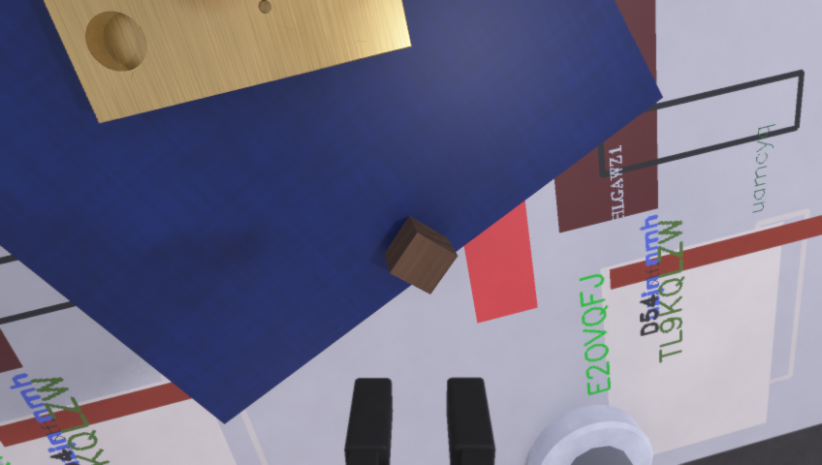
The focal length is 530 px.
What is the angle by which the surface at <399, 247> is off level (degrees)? 90
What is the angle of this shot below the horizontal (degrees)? 67
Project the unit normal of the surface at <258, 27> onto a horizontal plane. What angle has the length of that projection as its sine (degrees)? 0
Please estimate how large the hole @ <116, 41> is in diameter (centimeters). 2.3
